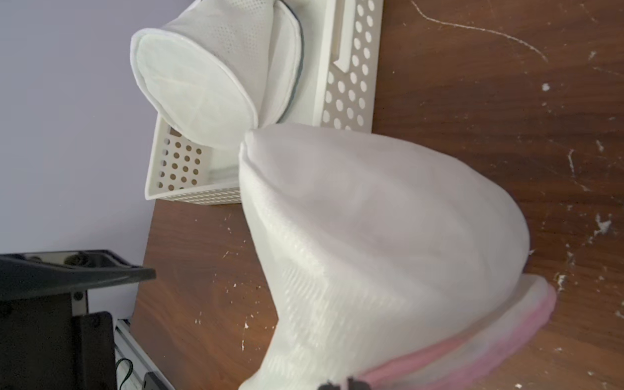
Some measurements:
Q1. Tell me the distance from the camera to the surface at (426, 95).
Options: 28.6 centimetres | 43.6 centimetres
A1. 28.6 centimetres

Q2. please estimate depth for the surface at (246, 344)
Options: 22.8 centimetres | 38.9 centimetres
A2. 38.9 centimetres

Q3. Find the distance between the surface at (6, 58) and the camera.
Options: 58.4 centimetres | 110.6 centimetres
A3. 58.4 centimetres

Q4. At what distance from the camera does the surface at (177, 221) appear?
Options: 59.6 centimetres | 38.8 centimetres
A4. 59.6 centimetres

